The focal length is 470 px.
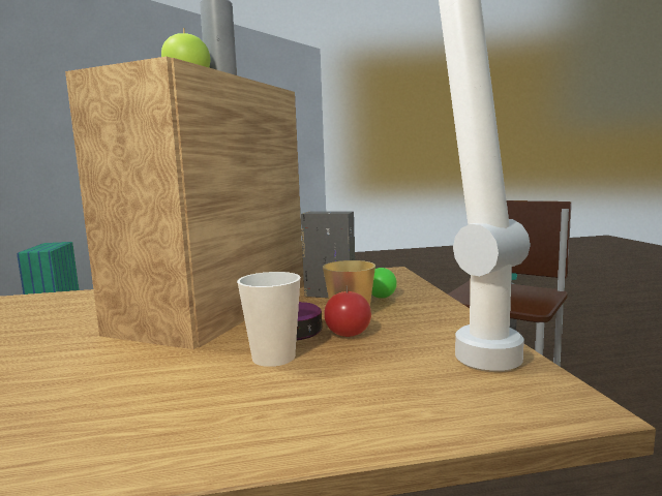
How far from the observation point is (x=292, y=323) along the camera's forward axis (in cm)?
59.3

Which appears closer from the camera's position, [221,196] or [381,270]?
[221,196]

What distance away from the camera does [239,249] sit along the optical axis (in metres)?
0.749

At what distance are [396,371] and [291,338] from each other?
0.138 metres

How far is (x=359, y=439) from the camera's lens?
0.430 meters

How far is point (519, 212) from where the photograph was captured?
2101 millimetres

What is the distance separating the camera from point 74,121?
26.16 inches

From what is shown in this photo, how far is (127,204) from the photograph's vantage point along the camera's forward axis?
0.655 metres

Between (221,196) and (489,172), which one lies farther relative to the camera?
(221,196)

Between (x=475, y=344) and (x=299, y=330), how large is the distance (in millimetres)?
246

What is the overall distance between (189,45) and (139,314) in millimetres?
412

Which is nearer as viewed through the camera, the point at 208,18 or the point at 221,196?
the point at 221,196

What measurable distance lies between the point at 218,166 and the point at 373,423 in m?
0.427

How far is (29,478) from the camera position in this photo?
0.391 meters

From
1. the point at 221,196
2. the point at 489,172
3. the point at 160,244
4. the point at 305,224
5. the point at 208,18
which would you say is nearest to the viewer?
the point at 489,172

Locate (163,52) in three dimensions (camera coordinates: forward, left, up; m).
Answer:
(0.719, 0.257, 0.301)

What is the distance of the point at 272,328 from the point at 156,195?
0.242 metres

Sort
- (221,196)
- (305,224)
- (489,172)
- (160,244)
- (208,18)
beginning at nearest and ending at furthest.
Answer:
(489,172) < (160,244) < (221,196) < (208,18) < (305,224)

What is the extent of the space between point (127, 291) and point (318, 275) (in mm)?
338

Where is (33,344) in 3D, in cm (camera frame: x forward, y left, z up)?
(69.8, 44.4, -14.4)

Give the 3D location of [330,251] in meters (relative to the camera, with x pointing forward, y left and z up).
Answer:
(0.867, 0.001, -0.007)

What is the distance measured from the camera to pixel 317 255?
0.876 m

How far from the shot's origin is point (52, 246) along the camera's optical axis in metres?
2.009
